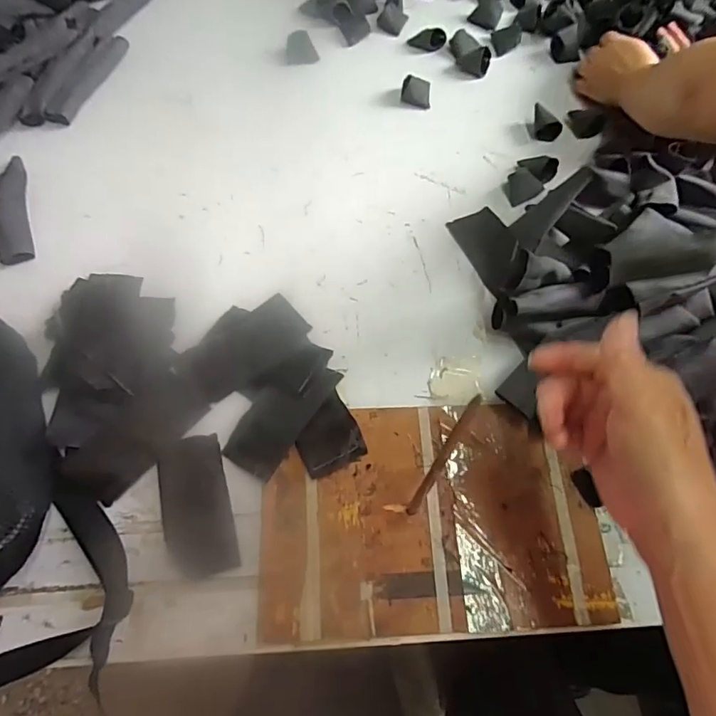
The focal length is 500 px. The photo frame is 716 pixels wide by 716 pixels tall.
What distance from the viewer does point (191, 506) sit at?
0.408m

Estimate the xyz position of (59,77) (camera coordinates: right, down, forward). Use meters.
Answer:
(-0.362, -0.339, 0.601)

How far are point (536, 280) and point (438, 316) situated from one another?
9.8 centimetres

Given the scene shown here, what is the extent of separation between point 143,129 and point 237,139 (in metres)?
0.115

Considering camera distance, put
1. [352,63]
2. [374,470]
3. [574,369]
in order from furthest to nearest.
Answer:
[352,63]
[374,470]
[574,369]

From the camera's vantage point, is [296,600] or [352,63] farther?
[352,63]

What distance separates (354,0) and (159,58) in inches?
11.18

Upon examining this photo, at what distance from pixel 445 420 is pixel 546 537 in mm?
122

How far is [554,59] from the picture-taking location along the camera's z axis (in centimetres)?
68.4

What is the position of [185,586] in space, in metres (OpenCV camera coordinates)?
(-0.134, 0.178, 0.386)

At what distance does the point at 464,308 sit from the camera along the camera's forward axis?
0.504 metres

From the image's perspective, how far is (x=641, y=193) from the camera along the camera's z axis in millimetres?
534

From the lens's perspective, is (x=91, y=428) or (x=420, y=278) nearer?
(x=91, y=428)

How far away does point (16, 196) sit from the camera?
1.746ft

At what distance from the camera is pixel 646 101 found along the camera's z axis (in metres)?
0.478

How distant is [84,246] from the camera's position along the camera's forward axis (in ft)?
1.692

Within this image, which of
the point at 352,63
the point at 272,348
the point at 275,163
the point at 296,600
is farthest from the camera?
the point at 352,63

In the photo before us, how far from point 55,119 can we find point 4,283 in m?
0.226

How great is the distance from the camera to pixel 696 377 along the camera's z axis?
40.8 cm

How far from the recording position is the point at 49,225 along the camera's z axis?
1.722 feet

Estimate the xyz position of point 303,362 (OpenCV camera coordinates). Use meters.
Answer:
(-0.050, 0.004, 0.453)

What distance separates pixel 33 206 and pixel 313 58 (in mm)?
389

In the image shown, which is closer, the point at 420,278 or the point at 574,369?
the point at 574,369
